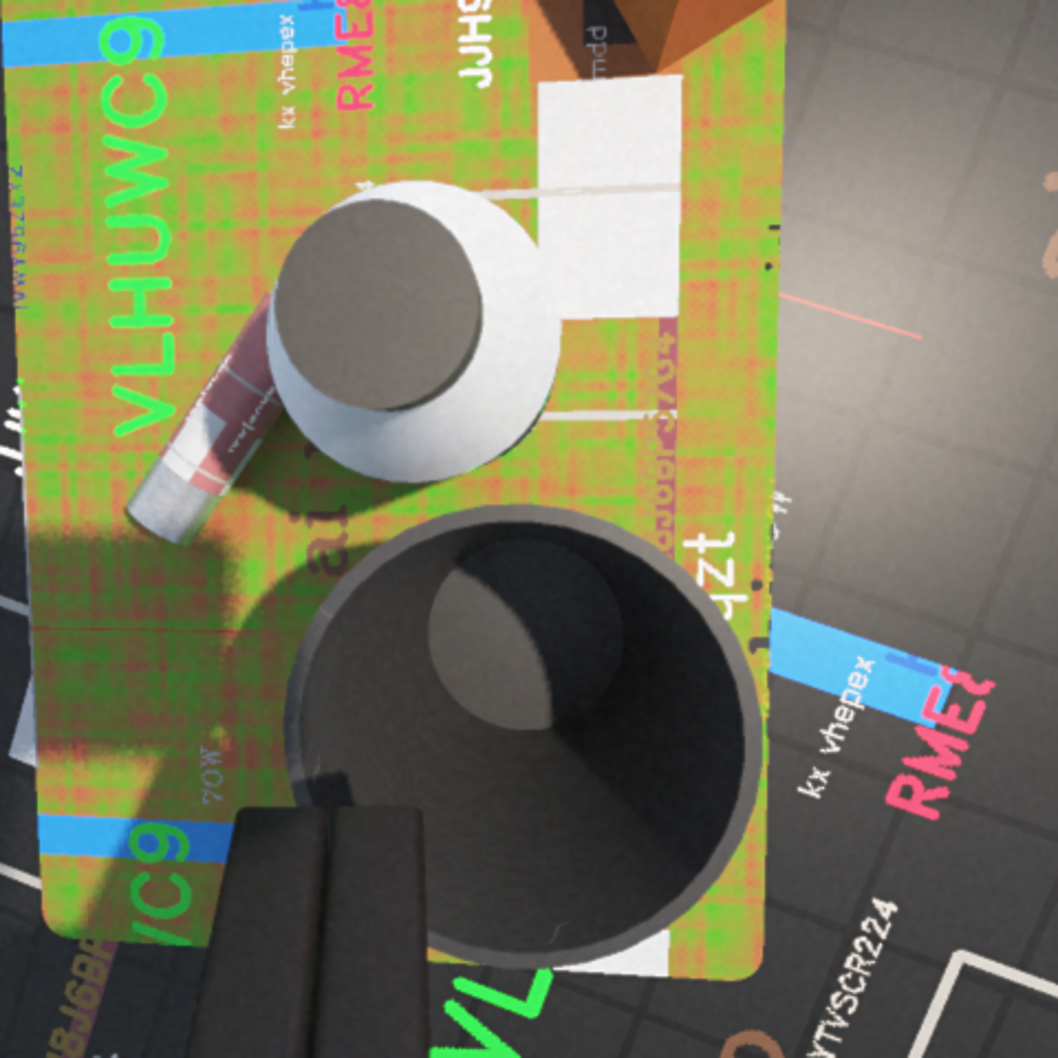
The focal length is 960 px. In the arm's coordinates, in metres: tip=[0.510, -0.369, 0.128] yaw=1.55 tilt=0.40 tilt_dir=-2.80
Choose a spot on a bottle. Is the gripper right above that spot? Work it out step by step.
Bottle: at (413, 329)
Where the gripper would land: (424, 661)
Offset right in the image ≈ 0.011 m
Offset up in the image ≈ 0.075 m
Image right, in the arm's axes = (cos(yaw), sin(yaw)) = (cos(1.55), sin(1.55)) = (0.021, 1.000)
Image up, in the arm's axes = (-sin(yaw), cos(yaw)) = (-1.000, 0.021)
Move = offset right × image right + offset up × image up = 0.011 × (0.021, 1.000) + 0.075 × (-1.000, 0.021) = (-0.075, 0.013) m
Target = tip + move = (0.510, -0.369) + (-0.075, 0.013) = (0.435, -0.356) m
Length of the move = √((-0.075)² + 0.013²) = 0.076 m
Lined up (within 0.02 m)? 0.076 ≥ 0.02, so no
